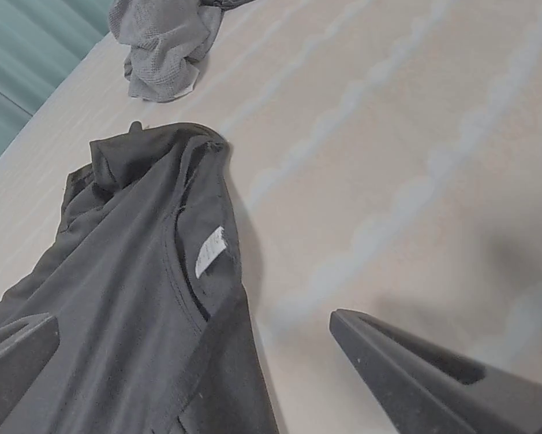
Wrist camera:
Pixel 15,229 from pixel 10,58, distance in m? Just the number. 1.262
Estimate depth: pixel 10,58. Use m. Just the number. 0.959
Please tell me the depth of pixel 391,401 as seen from the camera. Use m. Just the number. 0.077
Quick one: how much further out is pixel 15,229 than pixel 280,293 in m? Just the number. 0.245
Distance of pixel 280,293 relative to pixel 417,7 in m? Just the number. 0.235
